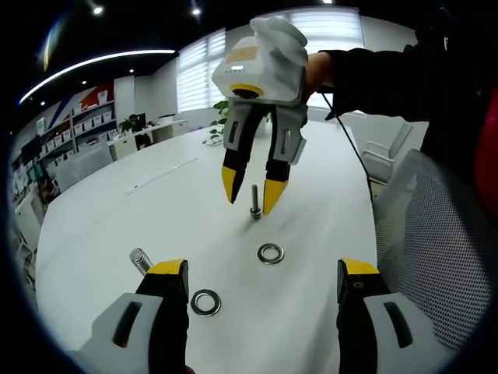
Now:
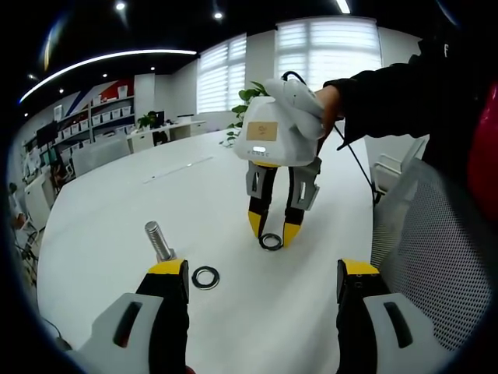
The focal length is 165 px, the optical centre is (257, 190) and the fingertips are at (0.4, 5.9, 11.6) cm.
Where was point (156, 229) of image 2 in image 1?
[143, 257]
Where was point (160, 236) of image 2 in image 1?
[147, 261]
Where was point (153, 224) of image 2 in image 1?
[139, 252]
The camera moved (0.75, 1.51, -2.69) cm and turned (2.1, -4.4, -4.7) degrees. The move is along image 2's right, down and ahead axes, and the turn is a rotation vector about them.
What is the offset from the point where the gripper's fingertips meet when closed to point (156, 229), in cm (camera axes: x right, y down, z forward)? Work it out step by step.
Same point in image 1: (143, 257)
Lens distortion: too large to triangulate
Depth: about 16.4 cm
Right of the camera: about -11.9 cm
Down from the camera: about 4.6 cm
Offset = (right, down, depth) - fingertips = (-11.9, 4.6, 16.4) - (0.4, 5.9, 11.6) = (-12.3, -1.3, 4.8) cm
Would the fingertips close on that exact spot? no
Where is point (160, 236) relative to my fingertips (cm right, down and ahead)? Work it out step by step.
Same point in image 1: (147, 261)
Lens distortion: too large to triangulate
Depth: about 17.1 cm
Right of the camera: about -11.9 cm
Down from the camera: about 5.6 cm
Offset = (right, down, depth) - fingertips = (-11.9, 5.6, 17.1) - (0.4, 5.9, 11.6) = (-12.3, -0.3, 5.5) cm
Would the fingertips close on that exact spot? no
